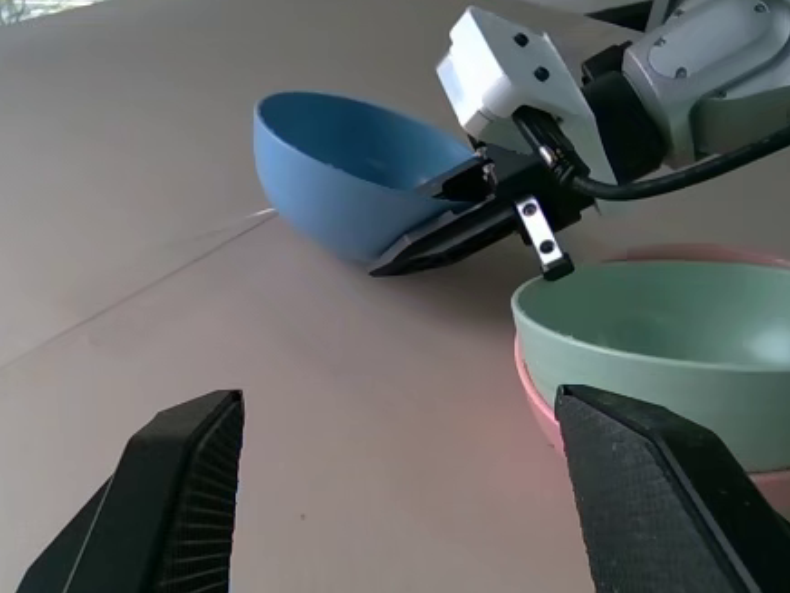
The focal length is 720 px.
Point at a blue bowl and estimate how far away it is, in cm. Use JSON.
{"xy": [334, 178], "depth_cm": 32.0}
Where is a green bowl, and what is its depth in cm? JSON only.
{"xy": [765, 396], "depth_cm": 22.1}
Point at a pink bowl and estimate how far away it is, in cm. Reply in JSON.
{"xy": [785, 490], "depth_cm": 23.8}
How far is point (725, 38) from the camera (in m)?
0.284
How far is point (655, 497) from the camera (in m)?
0.072
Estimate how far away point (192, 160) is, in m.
0.454
